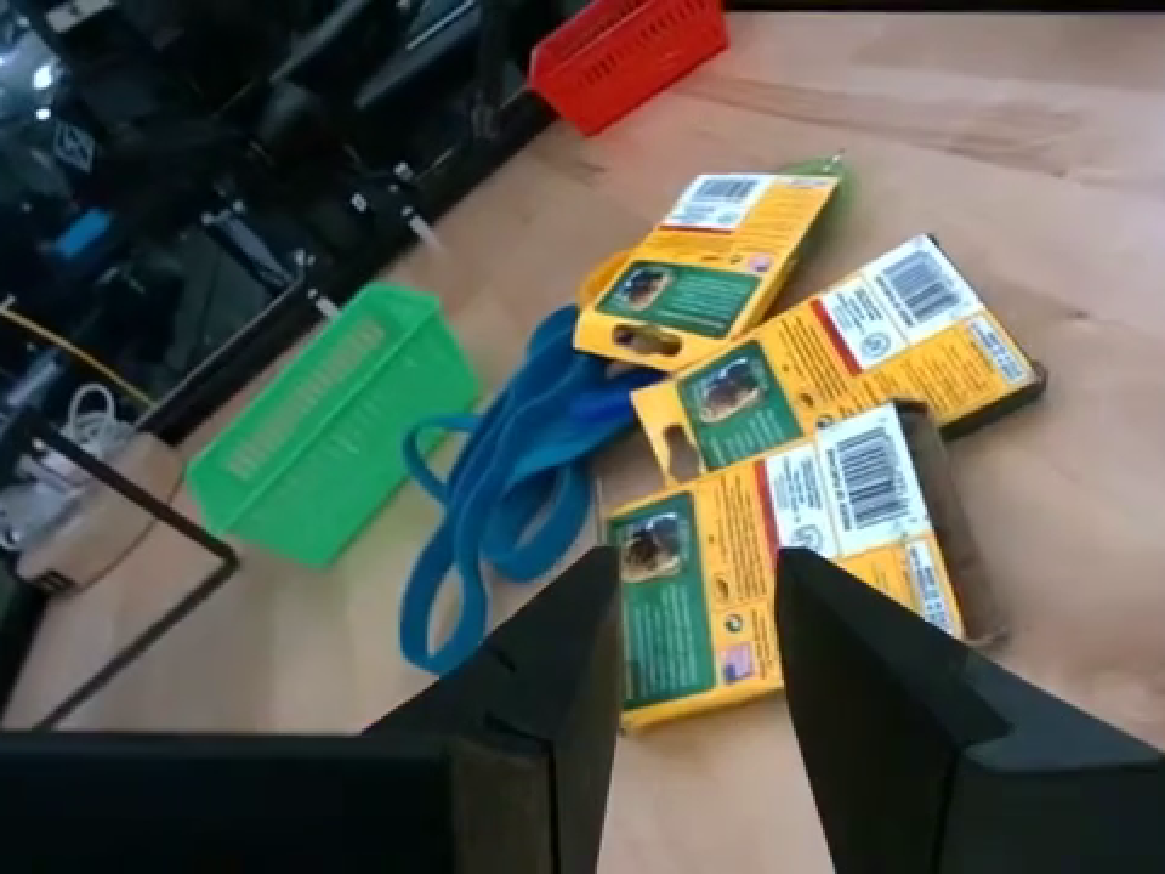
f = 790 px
- Listing the yellow-and-green pack at [896, 336] and the yellow pack at [692, 290] by position from left to right, someone accidentally reversed the order. Which ended up last, the yellow-and-green pack at [896, 336] or the yellow pack at [692, 290]?
- The yellow pack.
- If the yellow pack at [692, 290] were knocked directly away from the yellow-and-green pack at [896, 336], would it slide toward the left or right edge of the picture?
- Left.
- If this photo were mirrored left to right, would the green basket at [299, 472] end up on the left half?
- No.
- Would the green basket at [299, 472] be in the half of this photo touching the neighbouring image if the neighbour went on the left?
- Yes.
